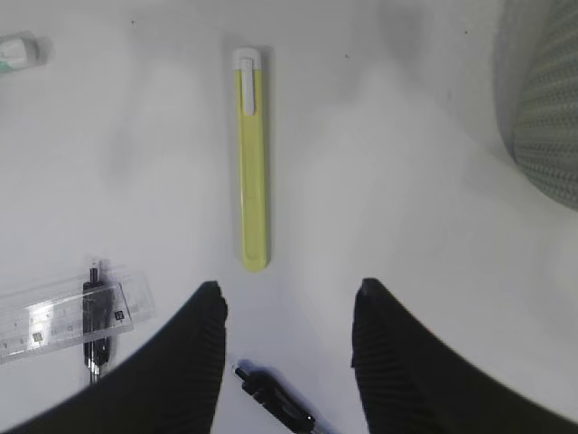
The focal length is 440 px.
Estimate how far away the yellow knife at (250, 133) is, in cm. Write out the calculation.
Actual span: about 12.7 cm
Edge pixels: (247, 47), (257, 271)
Span in pixels = sqrt((257 - 247)^2 + (271 - 47)^2) = 224 px
Distance = focal length * actual span / span in pixels = 440 * 12.7 / 224 = 24.9 cm
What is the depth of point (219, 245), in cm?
26.6
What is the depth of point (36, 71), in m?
0.26
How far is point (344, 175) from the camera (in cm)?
26.0
